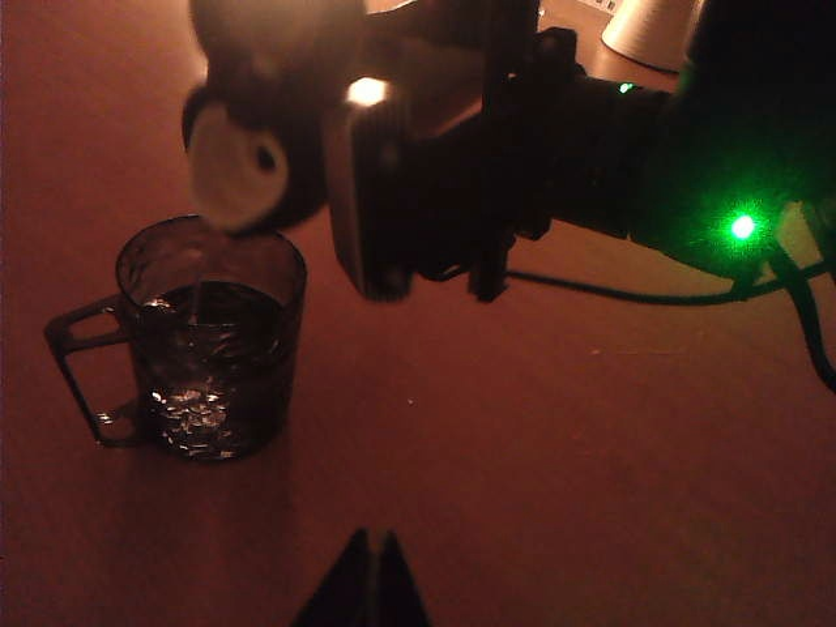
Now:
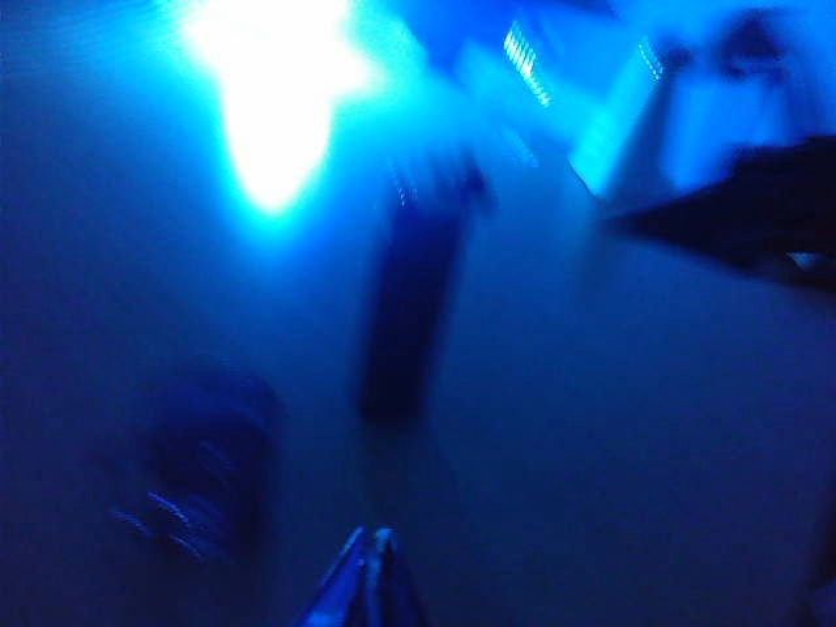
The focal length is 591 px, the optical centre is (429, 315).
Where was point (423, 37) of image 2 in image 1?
out of view
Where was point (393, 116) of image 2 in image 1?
out of view
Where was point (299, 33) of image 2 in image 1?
out of view
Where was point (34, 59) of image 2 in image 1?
out of view
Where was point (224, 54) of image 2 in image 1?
out of view
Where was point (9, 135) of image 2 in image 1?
out of view
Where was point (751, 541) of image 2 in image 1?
out of view
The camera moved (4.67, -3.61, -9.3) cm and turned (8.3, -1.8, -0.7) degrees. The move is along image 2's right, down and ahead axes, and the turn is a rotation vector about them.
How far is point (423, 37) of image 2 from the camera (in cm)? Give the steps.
Match in image 1: out of view, so can't triangulate
Depth by eye ≈ 160.4 cm
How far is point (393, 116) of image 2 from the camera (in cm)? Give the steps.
Match in image 1: out of view, so can't triangulate
Depth by eye ≈ 115.2 cm
